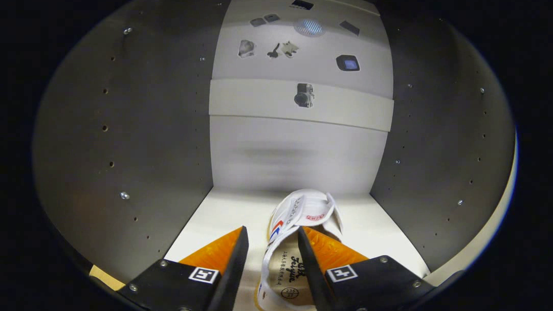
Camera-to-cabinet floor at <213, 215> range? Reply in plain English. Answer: Estimated at 23.2 cm.
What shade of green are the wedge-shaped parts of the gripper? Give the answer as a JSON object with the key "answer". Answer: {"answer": "They are not green; the wedge-shaped parts are orange."}
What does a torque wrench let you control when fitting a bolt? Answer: How tightly it is turned
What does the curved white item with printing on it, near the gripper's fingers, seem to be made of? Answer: It seems to be made of paper or thin, flexible plastic.
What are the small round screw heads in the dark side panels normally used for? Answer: Screws are normally used to fasten parts together.
